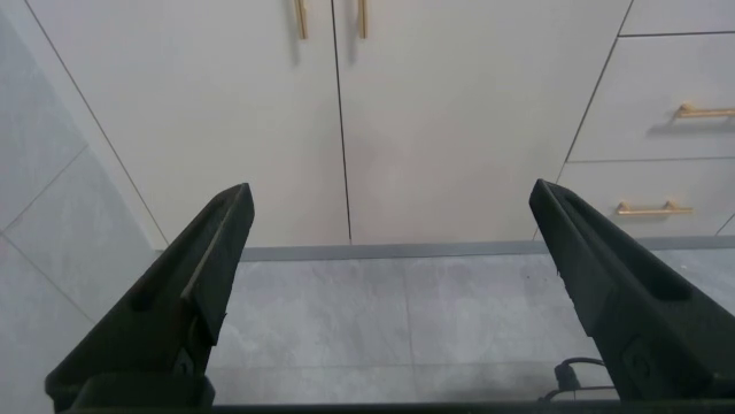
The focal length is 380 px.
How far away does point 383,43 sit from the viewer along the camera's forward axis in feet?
1.801

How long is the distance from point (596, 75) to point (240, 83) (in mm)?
570

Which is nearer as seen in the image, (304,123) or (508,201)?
(304,123)

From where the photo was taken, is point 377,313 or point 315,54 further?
point 377,313

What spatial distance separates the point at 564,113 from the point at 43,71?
2.736 ft

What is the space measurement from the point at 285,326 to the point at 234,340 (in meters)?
0.113

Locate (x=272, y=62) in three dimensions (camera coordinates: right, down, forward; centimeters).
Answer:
(-14.5, -22.5, 56.2)

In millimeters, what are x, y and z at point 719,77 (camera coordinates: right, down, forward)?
(588, -225, 618)

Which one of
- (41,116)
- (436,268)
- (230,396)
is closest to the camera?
(41,116)

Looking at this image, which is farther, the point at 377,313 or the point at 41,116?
the point at 377,313

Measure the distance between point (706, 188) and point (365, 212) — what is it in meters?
0.734

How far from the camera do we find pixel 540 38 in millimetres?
552

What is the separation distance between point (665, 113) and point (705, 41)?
0.121 meters

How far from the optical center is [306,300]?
89.1 cm

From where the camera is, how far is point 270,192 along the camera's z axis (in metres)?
0.742

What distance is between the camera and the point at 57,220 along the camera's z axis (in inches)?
22.56

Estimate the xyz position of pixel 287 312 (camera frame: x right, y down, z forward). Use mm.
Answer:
(-188, 234, 870)

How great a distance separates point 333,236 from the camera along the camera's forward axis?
0.844 meters

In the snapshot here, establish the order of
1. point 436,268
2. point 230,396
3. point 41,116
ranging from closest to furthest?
point 41,116, point 230,396, point 436,268

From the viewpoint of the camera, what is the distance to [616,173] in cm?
74.3

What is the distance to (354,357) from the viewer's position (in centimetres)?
79.5

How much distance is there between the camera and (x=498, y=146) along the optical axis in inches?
27.05

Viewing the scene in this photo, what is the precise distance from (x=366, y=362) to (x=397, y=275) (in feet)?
0.760
